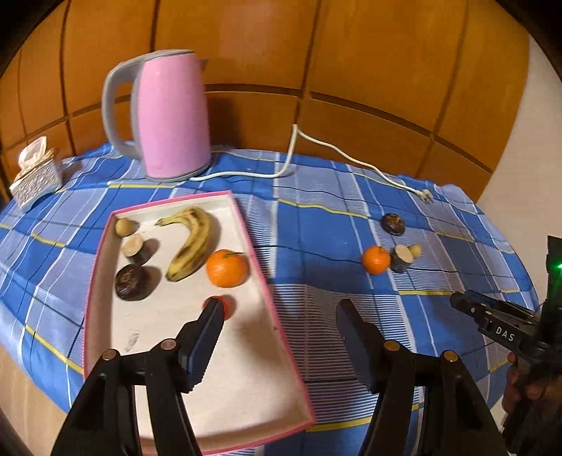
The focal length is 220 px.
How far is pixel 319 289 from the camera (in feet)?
0.775

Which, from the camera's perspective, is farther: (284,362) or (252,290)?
(252,290)

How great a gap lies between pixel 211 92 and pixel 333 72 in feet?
0.928

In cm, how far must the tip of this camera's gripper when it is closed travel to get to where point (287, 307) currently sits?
9.2

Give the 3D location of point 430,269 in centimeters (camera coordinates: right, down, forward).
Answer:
(25.4, 4.3, 29.7)

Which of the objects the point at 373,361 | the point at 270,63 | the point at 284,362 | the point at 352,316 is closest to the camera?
the point at 373,361

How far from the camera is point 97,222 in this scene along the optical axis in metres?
0.264

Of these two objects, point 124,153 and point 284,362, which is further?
point 124,153

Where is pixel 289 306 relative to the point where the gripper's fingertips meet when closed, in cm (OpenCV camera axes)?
(1.0, 3.0, 8.6)

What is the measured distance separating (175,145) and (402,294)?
41.5 centimetres

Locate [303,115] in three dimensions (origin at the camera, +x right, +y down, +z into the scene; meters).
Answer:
(0.057, -0.306, 0.448)

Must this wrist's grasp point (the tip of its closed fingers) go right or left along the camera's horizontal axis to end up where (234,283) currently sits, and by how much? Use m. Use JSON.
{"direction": "left", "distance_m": 0.045}

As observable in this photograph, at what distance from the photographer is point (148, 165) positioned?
31.5 cm

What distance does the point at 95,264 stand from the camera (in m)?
0.180

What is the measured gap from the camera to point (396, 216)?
1.122 feet

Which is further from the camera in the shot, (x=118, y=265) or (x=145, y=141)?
(x=145, y=141)

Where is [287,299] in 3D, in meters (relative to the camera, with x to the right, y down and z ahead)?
(0.009, 0.058, 0.222)

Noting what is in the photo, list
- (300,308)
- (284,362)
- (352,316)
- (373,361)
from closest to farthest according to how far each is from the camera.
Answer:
(373,361), (352,316), (284,362), (300,308)

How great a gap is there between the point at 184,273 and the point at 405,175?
62.3cm

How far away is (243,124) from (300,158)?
0.534ft

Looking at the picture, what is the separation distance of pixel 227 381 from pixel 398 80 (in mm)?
643

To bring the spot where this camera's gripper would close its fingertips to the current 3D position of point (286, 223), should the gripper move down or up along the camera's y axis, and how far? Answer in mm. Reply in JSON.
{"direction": "up", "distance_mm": 64}

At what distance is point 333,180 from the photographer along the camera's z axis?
1.397 ft

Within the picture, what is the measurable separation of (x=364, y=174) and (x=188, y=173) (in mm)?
390

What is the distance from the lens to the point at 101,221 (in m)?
0.267

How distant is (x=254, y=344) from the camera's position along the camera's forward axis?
18.3cm

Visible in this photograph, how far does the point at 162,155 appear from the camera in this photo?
0.305 m
